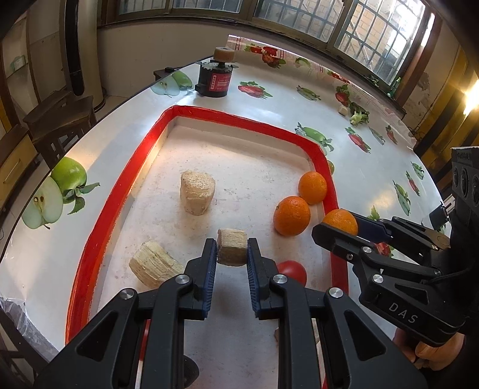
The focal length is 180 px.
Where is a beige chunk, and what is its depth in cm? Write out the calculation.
Location: (232, 250)
Edge pixels: (231, 266), (232, 229)
Span in the image = sqrt((232 - 231)^2 + (266 - 229)^2) = 37 px
Actual span: about 2.4 cm
Depth = focal length * actual span / span in the image = 180 * 2.4 / 37 = 11.7 cm
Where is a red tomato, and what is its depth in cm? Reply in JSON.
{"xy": [293, 271], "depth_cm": 12.4}
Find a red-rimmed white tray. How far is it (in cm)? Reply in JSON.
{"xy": [126, 191], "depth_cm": 14.2}
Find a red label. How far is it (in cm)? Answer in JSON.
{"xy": [214, 81], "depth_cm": 26.7}
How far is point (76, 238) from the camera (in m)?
0.120
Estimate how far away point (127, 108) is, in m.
0.204
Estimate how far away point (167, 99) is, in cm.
25.4
